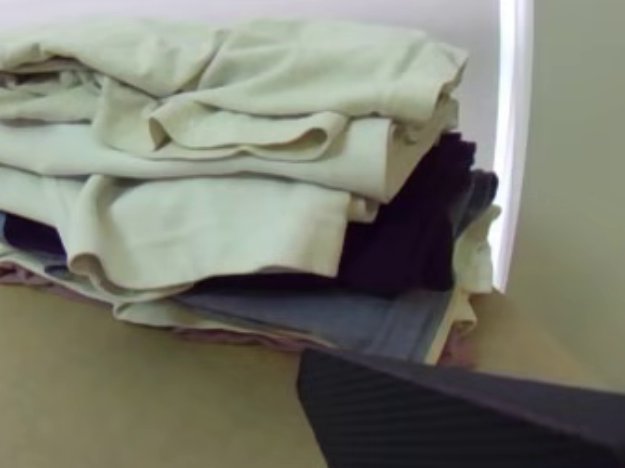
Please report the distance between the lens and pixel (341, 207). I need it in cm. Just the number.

27.5

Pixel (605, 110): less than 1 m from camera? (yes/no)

Yes

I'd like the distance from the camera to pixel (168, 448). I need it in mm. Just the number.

272

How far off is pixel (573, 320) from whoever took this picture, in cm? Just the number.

82.3

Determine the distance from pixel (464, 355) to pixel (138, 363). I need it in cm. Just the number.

17.7

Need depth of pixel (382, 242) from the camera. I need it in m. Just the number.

0.288

